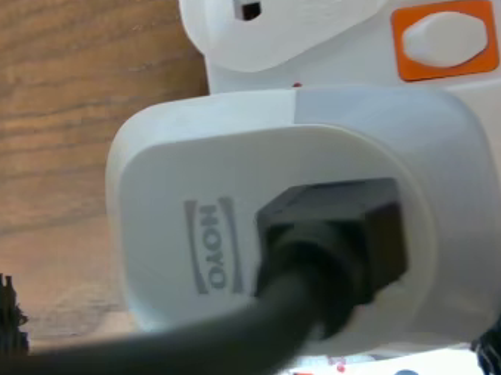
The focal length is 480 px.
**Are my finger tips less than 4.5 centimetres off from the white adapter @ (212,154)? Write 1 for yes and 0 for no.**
1

